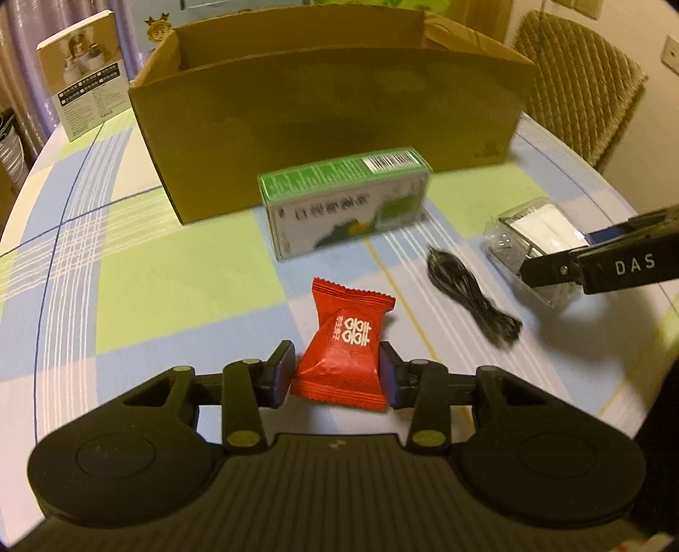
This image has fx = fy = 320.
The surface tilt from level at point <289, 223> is 88°.
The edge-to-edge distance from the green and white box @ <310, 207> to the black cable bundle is 3.0 centimetres.
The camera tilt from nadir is 35°.
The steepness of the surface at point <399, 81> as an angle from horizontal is 87°.
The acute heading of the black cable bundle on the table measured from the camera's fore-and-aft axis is 35°.
